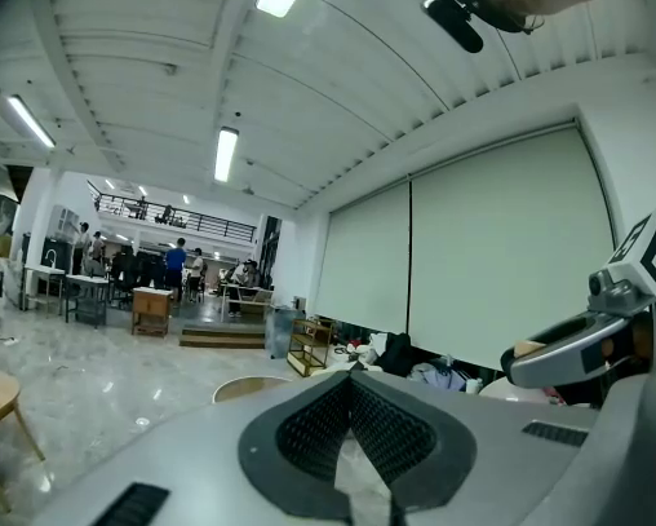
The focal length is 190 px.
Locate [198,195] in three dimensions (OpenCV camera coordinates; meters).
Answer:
(-2.456, -1.284, 3.286)

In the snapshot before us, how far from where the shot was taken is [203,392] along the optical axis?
58.55 inches

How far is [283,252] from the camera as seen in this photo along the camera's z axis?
182.21 inches

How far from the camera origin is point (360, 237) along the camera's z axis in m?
2.63

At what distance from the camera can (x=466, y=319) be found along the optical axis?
1.32 m

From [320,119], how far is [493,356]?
2.65 metres

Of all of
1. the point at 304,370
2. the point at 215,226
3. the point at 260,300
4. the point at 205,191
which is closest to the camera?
the point at 304,370

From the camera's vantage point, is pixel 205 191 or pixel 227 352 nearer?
pixel 227 352

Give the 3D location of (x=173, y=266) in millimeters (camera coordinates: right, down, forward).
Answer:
(-3556, 47, 3907)

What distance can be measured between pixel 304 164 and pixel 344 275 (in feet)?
5.56

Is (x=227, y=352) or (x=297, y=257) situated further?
(x=297, y=257)

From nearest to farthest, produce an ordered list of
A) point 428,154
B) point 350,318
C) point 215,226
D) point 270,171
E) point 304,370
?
point 428,154 → point 304,370 → point 350,318 → point 270,171 → point 215,226

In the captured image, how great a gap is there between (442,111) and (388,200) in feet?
3.81

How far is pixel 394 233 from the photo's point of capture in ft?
7.03

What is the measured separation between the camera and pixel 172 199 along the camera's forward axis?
5.75 meters

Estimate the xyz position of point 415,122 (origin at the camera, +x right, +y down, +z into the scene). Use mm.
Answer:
(843, -1433, 1619)

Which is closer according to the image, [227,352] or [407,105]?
[407,105]

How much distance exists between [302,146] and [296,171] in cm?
59.8

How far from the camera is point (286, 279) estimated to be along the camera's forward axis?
4.19 metres

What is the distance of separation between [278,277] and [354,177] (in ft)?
9.95

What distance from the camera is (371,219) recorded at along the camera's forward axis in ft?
8.26

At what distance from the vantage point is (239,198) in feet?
12.07

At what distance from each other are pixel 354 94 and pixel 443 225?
57.46 inches
